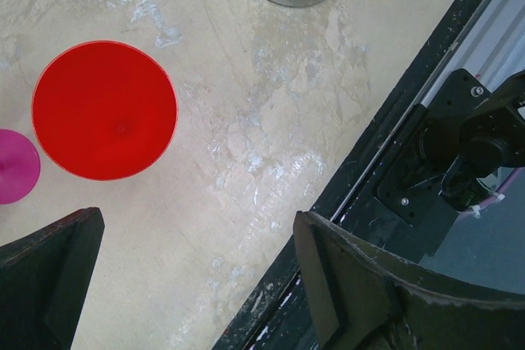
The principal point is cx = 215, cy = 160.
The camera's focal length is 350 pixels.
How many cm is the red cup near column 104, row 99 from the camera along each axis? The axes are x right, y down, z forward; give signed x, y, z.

(-8.5, -4.7, 26.5)

